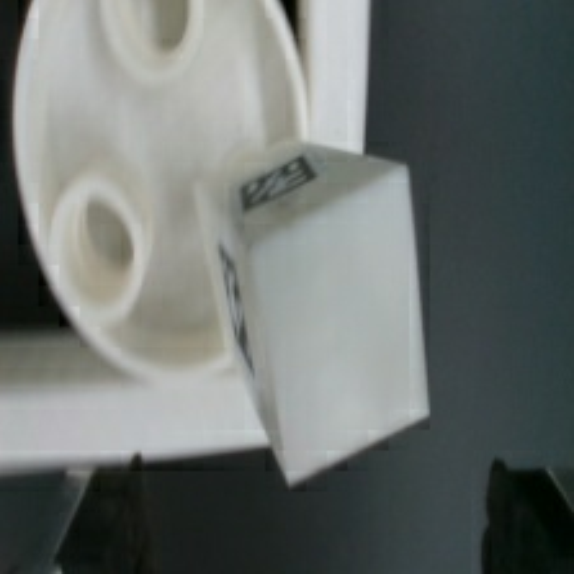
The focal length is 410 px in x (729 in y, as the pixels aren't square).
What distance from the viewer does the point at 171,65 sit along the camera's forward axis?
0.139m

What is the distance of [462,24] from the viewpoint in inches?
7.02

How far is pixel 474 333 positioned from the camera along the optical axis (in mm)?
215

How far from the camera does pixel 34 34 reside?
13.3 centimetres

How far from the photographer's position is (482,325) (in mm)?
214

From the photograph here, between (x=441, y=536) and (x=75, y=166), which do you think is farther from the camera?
(x=441, y=536)

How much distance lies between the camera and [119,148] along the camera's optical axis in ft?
0.525

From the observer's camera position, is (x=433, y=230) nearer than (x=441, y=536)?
Yes

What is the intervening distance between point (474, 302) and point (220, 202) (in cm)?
15.1

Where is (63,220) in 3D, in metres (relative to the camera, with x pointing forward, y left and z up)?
(0.155, 0.085, 0.014)

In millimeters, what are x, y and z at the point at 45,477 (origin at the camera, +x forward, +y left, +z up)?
(200, 118, -52)

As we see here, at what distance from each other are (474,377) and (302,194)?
0.164 metres

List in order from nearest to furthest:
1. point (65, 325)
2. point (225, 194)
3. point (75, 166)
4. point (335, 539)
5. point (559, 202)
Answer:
point (225, 194) < point (75, 166) < point (65, 325) < point (559, 202) < point (335, 539)

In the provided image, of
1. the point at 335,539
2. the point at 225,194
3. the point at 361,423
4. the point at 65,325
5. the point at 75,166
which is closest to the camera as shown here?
the point at 361,423

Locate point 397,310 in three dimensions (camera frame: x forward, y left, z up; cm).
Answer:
(9.1, -2.5, -0.3)

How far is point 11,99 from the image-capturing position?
15.9 centimetres

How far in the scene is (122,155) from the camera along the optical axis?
0.161 metres

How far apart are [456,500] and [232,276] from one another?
0.616 ft

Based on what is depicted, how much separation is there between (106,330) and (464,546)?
214mm

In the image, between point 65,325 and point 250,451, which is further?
point 250,451

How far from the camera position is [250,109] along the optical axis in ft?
0.541

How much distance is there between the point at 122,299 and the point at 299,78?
8.1cm

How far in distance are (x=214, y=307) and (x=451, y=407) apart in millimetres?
134
